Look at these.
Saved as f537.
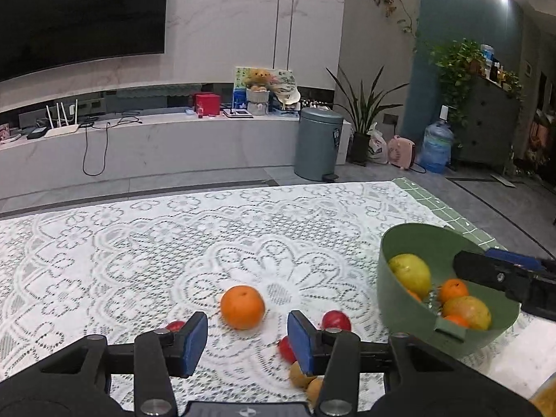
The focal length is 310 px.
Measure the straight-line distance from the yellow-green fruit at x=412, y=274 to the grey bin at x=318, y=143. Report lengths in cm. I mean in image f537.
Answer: 147.3
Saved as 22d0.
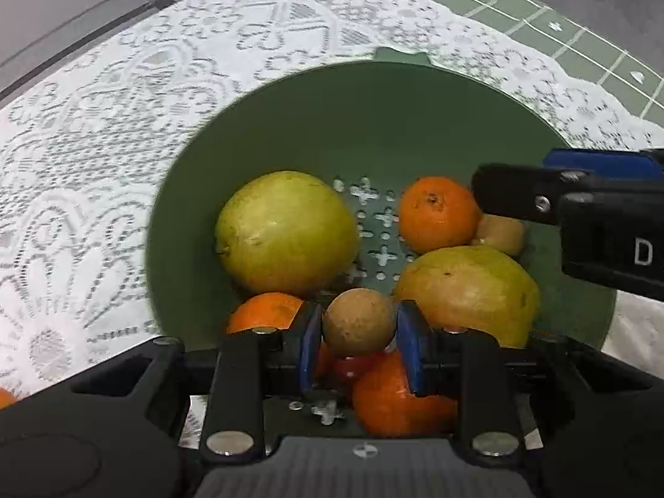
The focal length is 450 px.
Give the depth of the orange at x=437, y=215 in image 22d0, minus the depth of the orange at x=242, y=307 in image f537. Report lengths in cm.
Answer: -7.3
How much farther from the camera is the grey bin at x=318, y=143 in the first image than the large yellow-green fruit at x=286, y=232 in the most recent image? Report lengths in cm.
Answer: 144.8
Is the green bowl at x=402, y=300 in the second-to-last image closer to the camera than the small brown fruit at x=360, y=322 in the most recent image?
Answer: No.
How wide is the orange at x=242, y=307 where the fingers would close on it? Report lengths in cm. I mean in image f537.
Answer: 4.8
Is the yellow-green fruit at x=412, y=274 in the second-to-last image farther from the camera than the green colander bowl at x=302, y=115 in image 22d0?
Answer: Yes.
